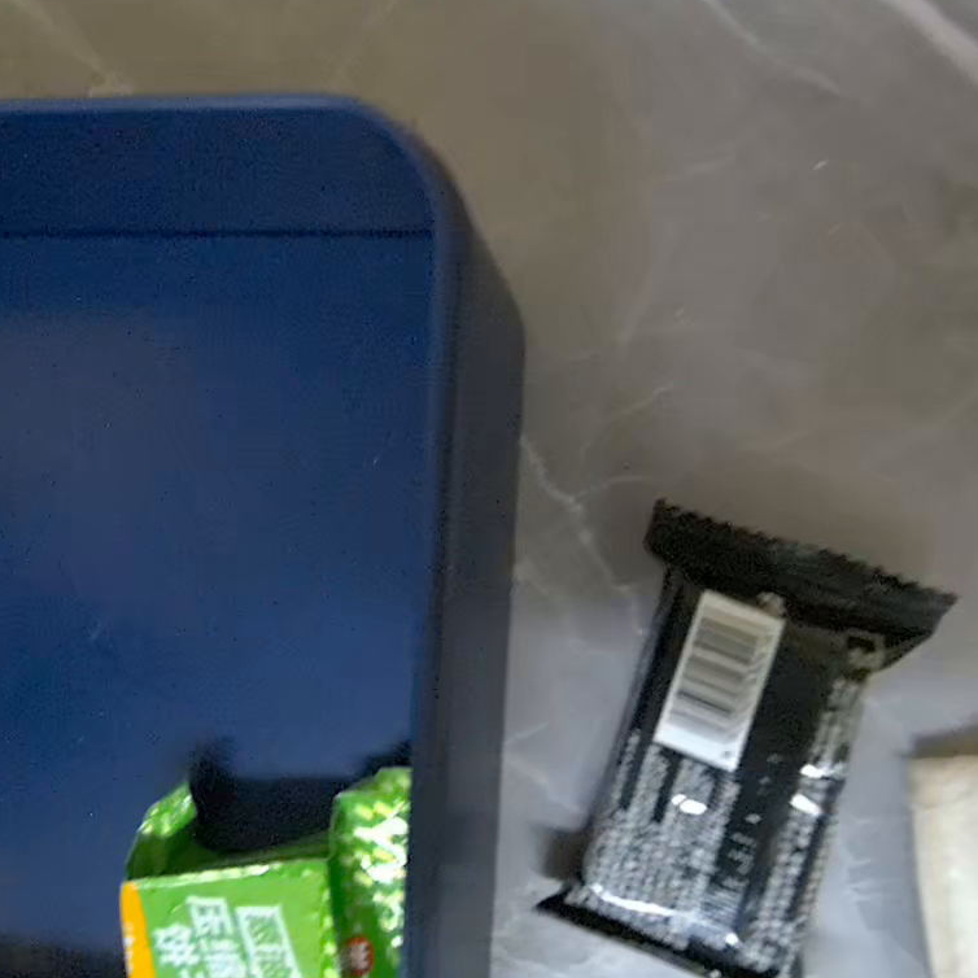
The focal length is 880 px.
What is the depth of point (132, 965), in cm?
16.7
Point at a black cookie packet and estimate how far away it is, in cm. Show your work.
Position in the image: (777, 625)
Edge pixels: (662, 955), (807, 545)
Size in the image = sqrt((807 - 662)^2 + (955 - 545)^2) = 435 px
Real size ≈ 7.6 cm
Distance from the camera = focal length * real size / size in the image = 880 * 7.6 / 435 = 15.4 cm
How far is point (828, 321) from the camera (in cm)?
16.7
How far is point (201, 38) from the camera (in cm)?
18.9
